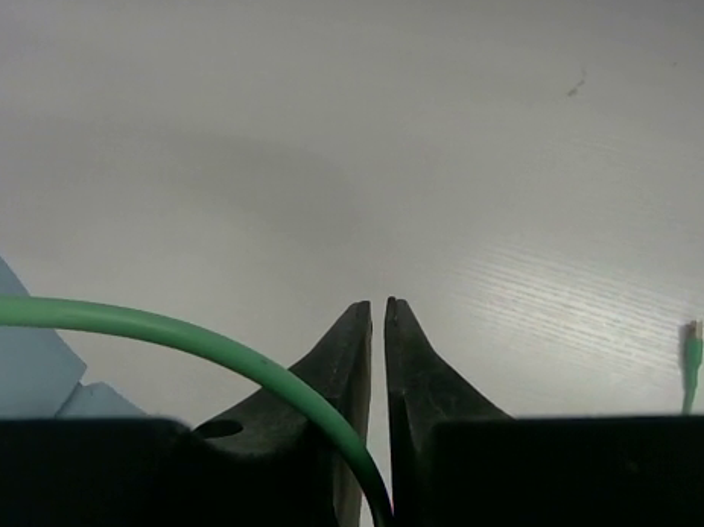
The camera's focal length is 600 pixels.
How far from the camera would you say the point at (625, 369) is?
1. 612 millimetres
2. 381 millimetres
2. 381 millimetres
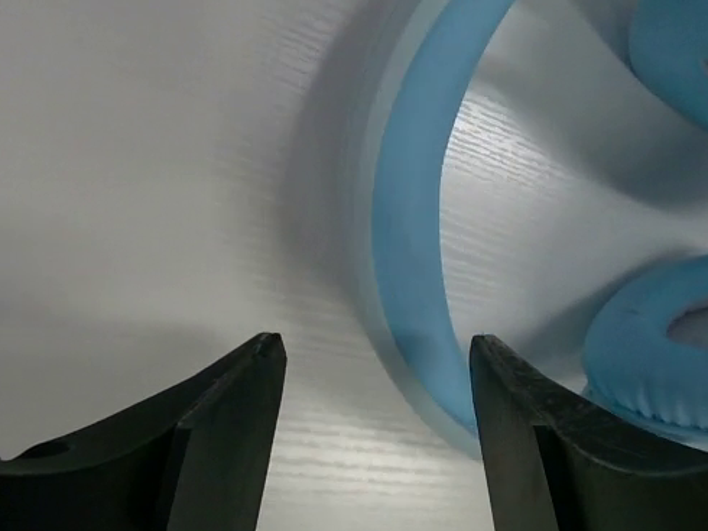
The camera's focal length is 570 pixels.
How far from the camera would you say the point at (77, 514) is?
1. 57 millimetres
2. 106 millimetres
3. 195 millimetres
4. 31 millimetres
1. 57 millimetres
